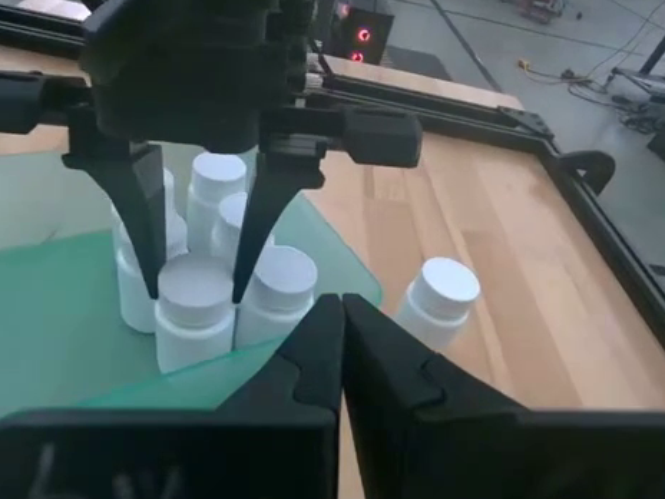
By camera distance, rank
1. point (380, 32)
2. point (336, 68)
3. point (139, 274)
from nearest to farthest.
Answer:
1. point (139, 274)
2. point (336, 68)
3. point (380, 32)

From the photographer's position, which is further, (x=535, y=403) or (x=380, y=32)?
(x=380, y=32)

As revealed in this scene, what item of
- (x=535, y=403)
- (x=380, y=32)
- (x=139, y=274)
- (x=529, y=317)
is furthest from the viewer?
(x=380, y=32)

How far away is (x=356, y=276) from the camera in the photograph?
0.275m

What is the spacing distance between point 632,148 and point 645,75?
934 millimetres

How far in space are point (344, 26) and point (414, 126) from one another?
2.426 m

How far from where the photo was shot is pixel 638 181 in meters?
2.931

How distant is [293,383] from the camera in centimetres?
6.8

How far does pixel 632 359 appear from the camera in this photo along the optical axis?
38.2 cm

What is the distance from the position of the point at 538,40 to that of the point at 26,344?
514.9 cm

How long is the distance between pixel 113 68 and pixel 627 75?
4550 millimetres

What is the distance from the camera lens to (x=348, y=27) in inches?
93.94

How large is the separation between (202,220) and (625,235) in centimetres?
41.7

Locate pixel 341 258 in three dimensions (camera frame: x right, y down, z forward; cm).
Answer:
(0.5, 0.6, 28.4)

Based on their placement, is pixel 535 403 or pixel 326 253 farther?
pixel 535 403

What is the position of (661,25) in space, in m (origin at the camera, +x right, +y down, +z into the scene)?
(2.698, -1.849, 4.084)

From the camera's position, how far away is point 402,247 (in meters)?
0.412

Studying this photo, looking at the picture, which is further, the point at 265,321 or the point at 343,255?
the point at 343,255

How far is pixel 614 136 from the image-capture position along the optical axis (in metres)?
3.409

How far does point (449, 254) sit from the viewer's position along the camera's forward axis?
0.423 m

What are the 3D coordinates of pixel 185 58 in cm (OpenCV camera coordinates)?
(-4.1, -5.4, 12.9)

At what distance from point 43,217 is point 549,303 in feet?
1.308

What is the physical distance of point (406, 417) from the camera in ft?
0.213
